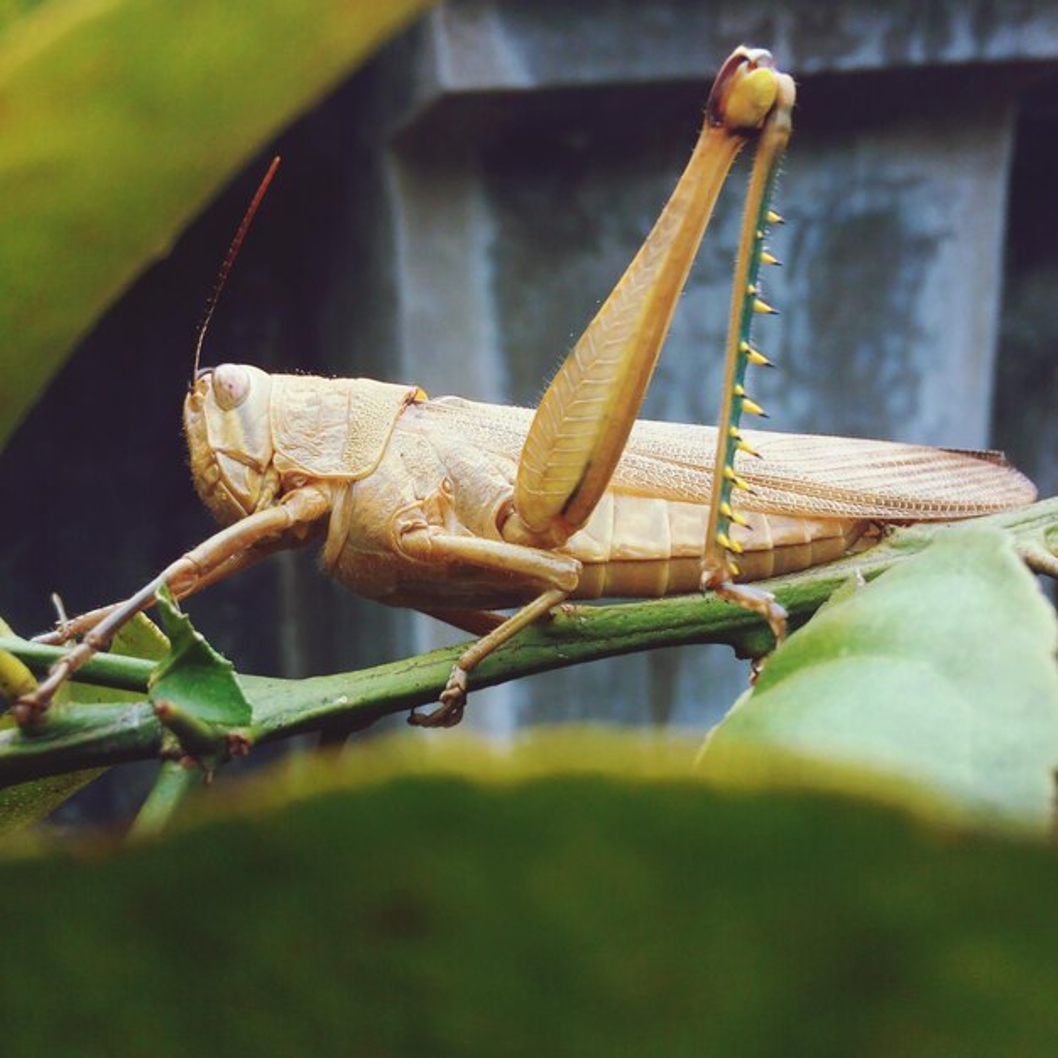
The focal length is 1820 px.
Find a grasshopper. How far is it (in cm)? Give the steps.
Pixel: (560, 462)
Endpoints: (53, 639), (991, 453)
Span in the image = sqrt((991 - 53)^2 + (639 - 453)^2) = 956 px
Actual span ≈ 7.6 cm
Distance = focal length * actual span / span in the image = 1820 * 7.6 / 956 = 14.5 cm
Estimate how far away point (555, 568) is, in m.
0.134
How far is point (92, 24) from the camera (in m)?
0.079
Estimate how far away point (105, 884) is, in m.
0.069
